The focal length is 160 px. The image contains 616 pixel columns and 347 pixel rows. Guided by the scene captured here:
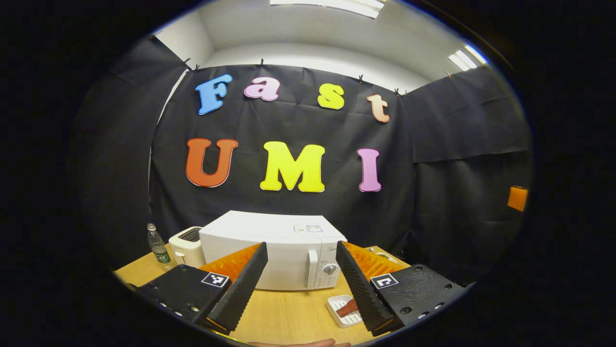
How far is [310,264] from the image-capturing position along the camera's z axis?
12.71 inches

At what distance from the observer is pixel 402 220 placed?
2.690 ft

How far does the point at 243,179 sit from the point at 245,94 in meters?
0.582

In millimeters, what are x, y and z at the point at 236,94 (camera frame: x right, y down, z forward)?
(-418, -567, 746)

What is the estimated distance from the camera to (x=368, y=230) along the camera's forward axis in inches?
31.03

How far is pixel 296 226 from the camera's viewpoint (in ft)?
1.510

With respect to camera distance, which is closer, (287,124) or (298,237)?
(298,237)

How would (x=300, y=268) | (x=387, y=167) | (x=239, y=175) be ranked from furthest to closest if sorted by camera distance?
(x=387, y=167) > (x=239, y=175) > (x=300, y=268)

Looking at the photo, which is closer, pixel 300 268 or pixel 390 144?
pixel 300 268

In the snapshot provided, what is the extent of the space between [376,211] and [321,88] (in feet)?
3.077

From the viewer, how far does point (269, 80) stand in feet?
2.624

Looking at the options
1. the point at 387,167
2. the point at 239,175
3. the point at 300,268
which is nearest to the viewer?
the point at 300,268

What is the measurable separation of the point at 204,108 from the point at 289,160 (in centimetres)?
64.6

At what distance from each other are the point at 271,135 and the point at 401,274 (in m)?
0.829

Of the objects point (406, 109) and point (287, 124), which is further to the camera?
point (406, 109)

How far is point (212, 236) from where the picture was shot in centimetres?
30.1

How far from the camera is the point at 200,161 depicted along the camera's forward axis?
675 mm

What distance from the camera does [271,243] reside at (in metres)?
0.324

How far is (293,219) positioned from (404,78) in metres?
1.619

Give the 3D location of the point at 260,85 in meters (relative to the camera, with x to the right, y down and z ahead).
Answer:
(-0.281, -0.654, 0.785)

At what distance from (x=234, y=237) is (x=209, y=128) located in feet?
2.320

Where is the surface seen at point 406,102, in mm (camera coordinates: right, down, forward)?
(829, -677, 902)

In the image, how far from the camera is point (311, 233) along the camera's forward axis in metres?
0.401
